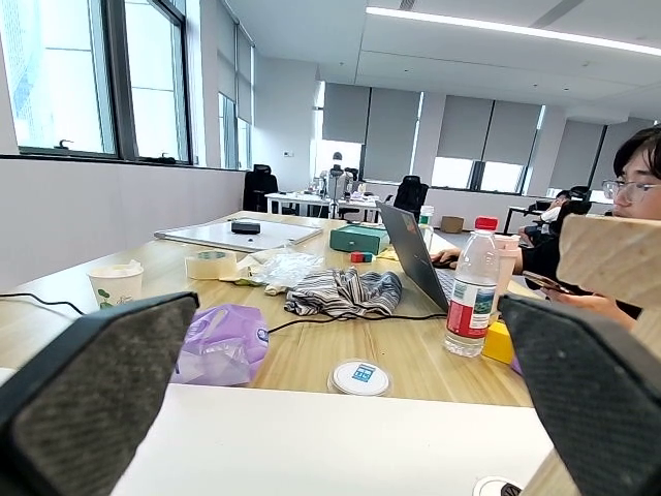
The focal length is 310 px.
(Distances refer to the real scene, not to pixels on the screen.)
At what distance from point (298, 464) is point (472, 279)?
35.6cm

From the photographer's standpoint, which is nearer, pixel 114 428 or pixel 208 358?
pixel 114 428

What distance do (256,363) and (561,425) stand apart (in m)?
0.388

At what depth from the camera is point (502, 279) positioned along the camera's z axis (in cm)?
54.4

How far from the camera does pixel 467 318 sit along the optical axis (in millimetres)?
501

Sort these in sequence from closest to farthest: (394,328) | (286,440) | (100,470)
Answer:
(100,470) < (286,440) < (394,328)

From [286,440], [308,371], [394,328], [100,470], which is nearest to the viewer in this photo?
[100,470]

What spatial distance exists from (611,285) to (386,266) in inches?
34.90

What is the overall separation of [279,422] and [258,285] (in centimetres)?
44.6

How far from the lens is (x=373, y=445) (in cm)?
31.4

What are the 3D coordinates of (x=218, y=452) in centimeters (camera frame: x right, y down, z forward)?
(-11.4, 16.6, 29.1)

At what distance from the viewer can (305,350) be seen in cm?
49.0

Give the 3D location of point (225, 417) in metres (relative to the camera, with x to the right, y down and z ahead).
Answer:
(-0.122, 0.153, 0.329)

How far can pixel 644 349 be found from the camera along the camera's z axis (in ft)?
0.178

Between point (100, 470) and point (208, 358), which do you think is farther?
point (208, 358)

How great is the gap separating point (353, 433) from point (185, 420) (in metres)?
0.174

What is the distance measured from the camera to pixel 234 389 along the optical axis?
0.371 m

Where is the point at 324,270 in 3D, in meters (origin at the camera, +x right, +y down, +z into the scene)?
(-0.037, -0.005, 0.711)

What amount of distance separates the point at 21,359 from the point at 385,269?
816mm

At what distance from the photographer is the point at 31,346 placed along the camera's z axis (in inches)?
17.27

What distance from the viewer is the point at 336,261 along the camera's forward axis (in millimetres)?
1017

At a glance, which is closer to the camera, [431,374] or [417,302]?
[431,374]

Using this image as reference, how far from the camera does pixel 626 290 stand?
0.133 meters
